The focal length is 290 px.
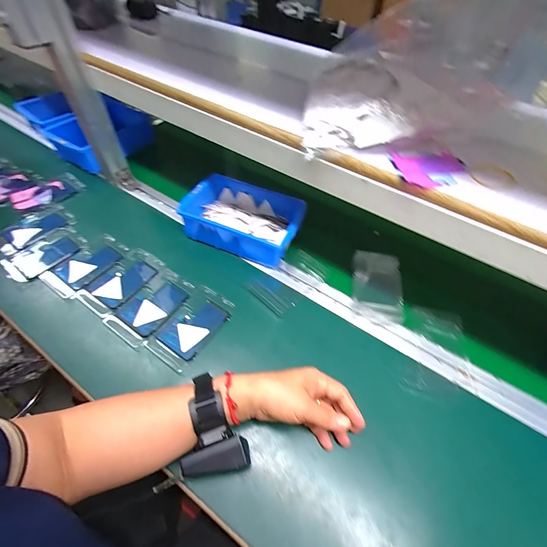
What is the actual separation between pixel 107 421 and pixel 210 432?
0.11 meters

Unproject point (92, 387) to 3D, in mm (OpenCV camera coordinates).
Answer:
(-242, 153, 394)

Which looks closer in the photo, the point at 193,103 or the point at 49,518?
the point at 49,518

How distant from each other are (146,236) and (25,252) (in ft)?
0.64

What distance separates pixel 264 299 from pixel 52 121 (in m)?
0.63

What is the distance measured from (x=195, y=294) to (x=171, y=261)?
119 mm

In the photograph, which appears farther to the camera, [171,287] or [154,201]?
[154,201]

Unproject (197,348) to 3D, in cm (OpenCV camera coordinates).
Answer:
(-10.7, 10.6, 41.6)

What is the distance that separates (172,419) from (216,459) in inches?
2.48

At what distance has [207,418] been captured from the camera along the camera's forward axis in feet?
1.03

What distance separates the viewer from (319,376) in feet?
1.13

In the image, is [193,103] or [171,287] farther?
[171,287]

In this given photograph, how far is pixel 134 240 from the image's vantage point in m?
0.55

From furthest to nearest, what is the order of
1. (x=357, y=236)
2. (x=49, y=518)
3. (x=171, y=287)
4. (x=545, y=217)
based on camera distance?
(x=357, y=236) → (x=171, y=287) → (x=545, y=217) → (x=49, y=518)

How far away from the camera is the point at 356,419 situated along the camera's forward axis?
337 mm

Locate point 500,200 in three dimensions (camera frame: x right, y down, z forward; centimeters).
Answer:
(22.5, -7.2, 29.2)

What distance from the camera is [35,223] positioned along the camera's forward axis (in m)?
0.54

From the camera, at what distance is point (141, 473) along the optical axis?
1.015 feet

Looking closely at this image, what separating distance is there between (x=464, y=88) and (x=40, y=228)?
679 millimetres

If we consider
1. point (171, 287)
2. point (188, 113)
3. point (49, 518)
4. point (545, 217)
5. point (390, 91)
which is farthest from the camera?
point (171, 287)

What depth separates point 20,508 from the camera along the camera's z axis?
215 millimetres

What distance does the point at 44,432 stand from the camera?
290 mm

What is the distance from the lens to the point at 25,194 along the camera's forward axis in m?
0.57
